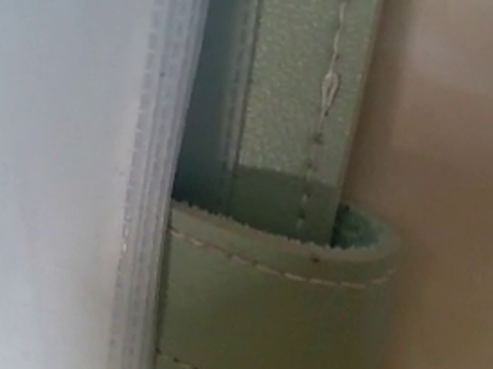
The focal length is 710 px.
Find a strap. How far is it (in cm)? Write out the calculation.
Pixel: (272, 323)
Endpoints: (163, 300), (385, 328)
Apparent size = √((385 − 163)² + (328 − 300)²) = 224 px
True size ≈ 2.4 cm
Distance = focal length × true size / apparent size = 710 × 2.4 / 224 = 7.6 cm
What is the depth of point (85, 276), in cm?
8.1
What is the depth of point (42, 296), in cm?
8.5
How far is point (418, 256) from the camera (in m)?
0.079
